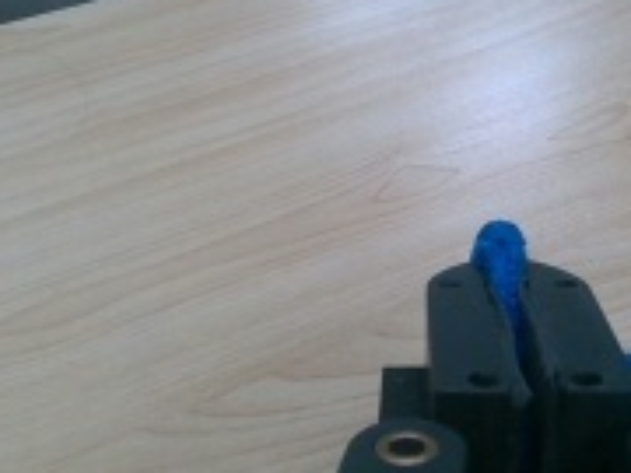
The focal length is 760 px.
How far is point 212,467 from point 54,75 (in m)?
0.20

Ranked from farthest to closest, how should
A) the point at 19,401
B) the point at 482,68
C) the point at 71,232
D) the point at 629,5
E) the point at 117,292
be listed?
the point at 629,5 → the point at 482,68 → the point at 71,232 → the point at 117,292 → the point at 19,401

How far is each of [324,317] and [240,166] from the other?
7.7 centimetres

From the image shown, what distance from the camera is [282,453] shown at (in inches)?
7.51

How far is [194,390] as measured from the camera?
0.682 ft

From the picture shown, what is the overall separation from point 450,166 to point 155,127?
0.11 metres

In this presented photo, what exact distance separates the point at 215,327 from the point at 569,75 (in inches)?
6.76

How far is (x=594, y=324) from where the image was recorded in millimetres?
90

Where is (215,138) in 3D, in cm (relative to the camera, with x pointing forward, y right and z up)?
(28.7, -3.5, 3.5)

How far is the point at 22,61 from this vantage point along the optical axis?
0.34 metres

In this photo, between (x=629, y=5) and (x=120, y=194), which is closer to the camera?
(x=120, y=194)

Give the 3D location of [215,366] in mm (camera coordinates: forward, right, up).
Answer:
(213, -27, -36)

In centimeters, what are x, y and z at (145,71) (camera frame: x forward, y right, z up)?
(32.4, -6.7, 6.6)

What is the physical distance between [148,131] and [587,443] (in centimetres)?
24.4

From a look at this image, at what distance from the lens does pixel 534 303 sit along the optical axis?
0.10 m

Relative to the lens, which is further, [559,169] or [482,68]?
[482,68]

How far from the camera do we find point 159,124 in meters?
0.30

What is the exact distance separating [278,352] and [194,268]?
44 mm

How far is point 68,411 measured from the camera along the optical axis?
0.21 metres

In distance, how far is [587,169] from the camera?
9.94 inches

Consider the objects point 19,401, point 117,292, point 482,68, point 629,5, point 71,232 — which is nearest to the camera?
point 19,401

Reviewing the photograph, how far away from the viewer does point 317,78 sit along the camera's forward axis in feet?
1.01

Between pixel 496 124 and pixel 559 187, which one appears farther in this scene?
pixel 496 124
